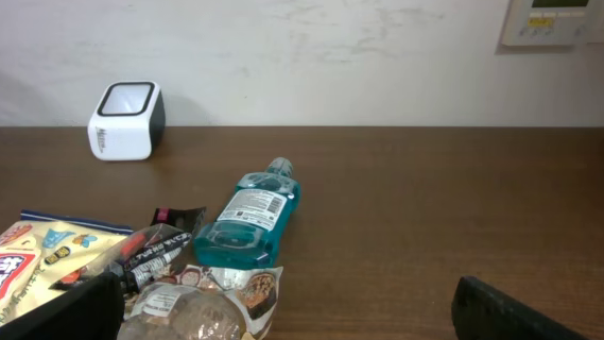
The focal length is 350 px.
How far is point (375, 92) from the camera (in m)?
0.602
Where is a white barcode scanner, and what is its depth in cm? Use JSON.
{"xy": [125, 129], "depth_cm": 49.6}
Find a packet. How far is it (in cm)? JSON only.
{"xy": [201, 313], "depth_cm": 24.5}
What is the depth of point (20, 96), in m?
0.621
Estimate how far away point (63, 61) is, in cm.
58.8
